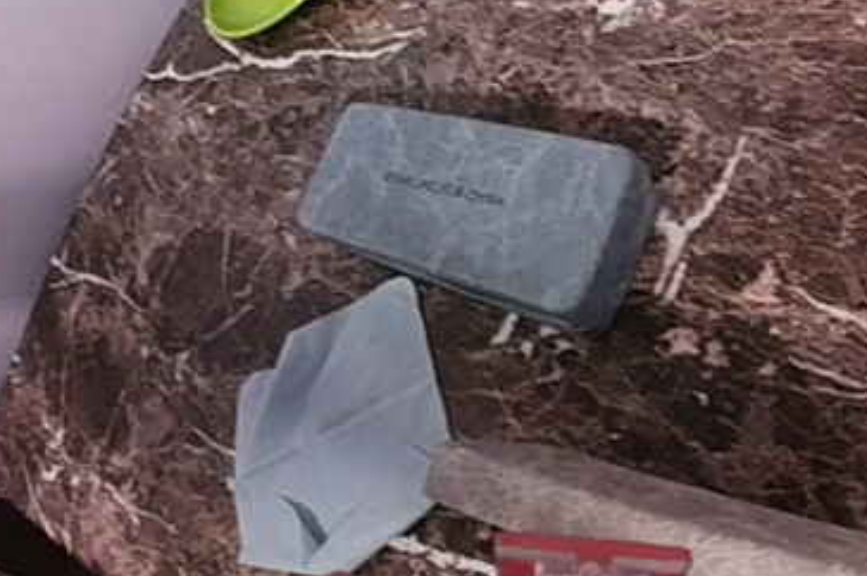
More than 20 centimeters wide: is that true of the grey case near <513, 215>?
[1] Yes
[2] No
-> 2
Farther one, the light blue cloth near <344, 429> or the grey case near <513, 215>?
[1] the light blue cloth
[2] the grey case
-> 1
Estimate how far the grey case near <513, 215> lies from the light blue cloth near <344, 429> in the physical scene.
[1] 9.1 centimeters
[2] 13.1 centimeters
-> 2
